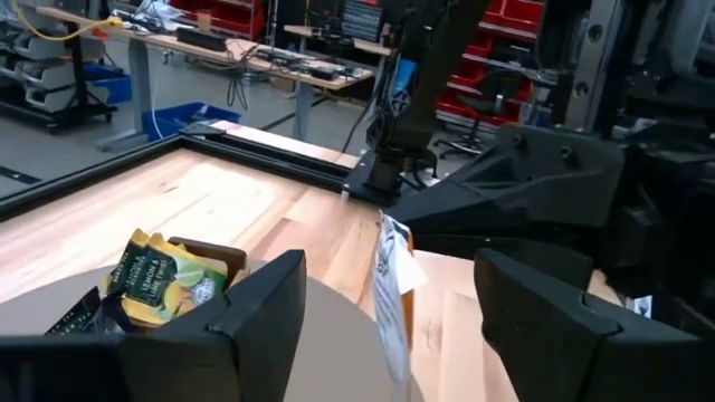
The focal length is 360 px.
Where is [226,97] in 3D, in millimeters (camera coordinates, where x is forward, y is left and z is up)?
(3360, 1251, 995)

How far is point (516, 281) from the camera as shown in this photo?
8.2 cm

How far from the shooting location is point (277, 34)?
162.31 inches

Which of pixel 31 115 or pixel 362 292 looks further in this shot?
pixel 31 115

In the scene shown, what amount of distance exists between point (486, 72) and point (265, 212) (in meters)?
3.905

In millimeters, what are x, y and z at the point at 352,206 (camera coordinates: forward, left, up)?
(570, 12, -3)

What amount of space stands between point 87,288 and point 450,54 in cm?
46.3

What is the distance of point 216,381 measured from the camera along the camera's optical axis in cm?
5.4

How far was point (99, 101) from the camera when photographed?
2632 mm

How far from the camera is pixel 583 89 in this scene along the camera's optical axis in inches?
5.77

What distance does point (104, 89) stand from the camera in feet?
8.835

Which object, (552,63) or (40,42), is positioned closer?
(552,63)

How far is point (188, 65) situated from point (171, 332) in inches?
188.82

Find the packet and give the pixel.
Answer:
[391,293]

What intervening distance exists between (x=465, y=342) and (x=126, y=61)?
357.2cm

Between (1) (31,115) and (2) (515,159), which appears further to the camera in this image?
(1) (31,115)

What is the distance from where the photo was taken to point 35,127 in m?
2.395

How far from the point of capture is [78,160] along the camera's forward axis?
2.155 m
